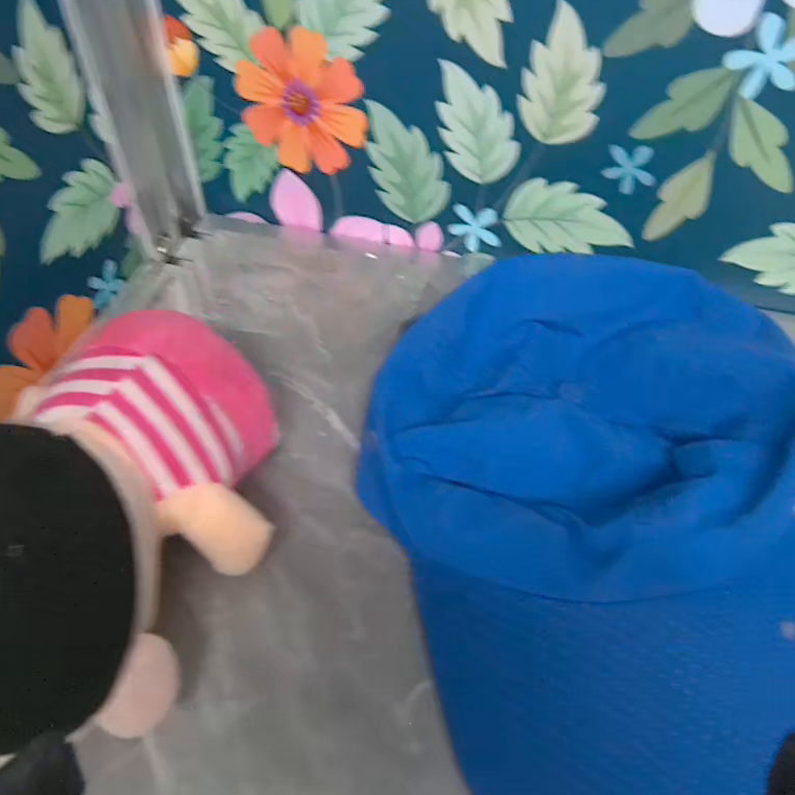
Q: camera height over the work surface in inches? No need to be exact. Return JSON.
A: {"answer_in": 10}
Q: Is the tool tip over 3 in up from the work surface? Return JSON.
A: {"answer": true}
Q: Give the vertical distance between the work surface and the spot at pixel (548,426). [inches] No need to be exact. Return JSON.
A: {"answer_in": 2}
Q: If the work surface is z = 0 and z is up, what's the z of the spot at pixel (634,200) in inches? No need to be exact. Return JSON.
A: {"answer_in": 2}
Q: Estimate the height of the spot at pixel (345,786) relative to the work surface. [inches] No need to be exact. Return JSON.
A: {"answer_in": 0}
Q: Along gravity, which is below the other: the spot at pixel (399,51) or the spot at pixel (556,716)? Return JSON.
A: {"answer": "spot at pixel (556,716)"}
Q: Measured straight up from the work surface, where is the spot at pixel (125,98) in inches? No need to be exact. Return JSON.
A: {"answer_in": 3}
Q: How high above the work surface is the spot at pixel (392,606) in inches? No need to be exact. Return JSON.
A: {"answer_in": 0}
